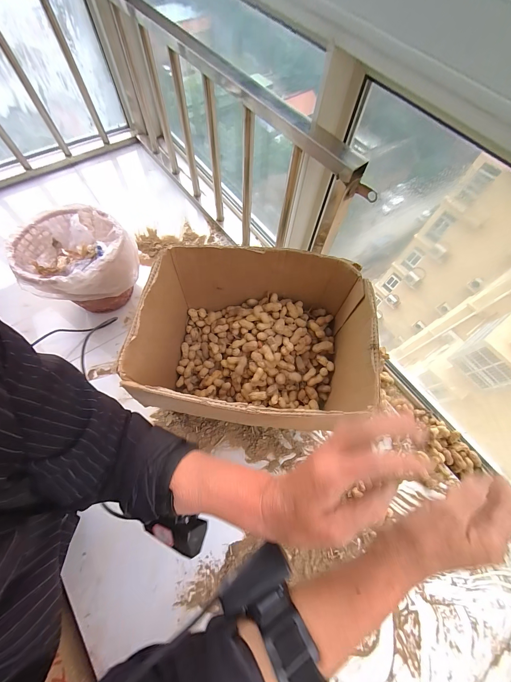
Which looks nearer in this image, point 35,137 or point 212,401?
point 212,401

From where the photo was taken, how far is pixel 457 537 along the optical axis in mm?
219

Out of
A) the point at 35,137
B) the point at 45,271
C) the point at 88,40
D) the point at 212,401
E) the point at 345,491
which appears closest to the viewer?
the point at 345,491

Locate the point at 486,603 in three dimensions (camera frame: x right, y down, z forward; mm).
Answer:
(397, 451, 444)

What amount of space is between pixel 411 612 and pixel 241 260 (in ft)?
2.14

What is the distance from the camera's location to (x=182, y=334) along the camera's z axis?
1.788 ft

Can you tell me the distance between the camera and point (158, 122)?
2.648 feet

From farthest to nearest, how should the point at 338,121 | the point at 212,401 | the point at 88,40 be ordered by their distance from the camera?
the point at 88,40
the point at 338,121
the point at 212,401

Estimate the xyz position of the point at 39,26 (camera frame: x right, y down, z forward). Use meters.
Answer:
(-0.521, -0.757, 0.623)

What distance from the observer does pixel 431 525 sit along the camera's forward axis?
228 mm

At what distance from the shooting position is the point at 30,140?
2.497 feet

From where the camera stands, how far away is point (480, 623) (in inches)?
17.07

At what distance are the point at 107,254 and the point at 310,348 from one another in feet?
1.43

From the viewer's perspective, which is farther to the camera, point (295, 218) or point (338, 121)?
point (295, 218)

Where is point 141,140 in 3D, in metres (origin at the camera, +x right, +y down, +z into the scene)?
(-0.374, -0.656, 0.845)

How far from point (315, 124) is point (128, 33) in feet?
1.89

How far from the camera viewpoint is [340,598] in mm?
224

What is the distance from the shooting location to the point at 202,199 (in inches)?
33.99

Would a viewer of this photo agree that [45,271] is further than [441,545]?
Yes

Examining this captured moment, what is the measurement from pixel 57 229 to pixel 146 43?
1.440 ft

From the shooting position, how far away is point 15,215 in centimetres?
82.3

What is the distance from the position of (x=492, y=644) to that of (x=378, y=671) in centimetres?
20.0

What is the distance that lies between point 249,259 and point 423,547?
1.296 ft
